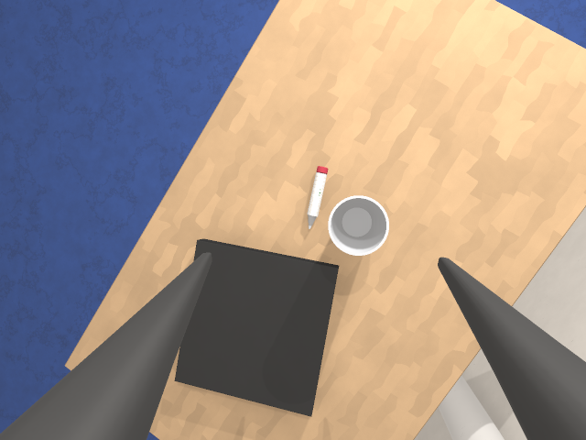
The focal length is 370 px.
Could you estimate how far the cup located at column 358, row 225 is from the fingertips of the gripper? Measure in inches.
15.2 inches
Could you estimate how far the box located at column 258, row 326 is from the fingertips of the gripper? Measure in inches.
16.1 inches
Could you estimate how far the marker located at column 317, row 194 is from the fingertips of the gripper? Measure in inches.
14.9 inches
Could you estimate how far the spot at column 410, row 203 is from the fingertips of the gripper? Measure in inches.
15.8 inches
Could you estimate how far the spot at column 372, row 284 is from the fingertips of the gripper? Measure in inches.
15.8 inches
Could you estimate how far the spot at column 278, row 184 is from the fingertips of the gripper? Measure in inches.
15.9 inches
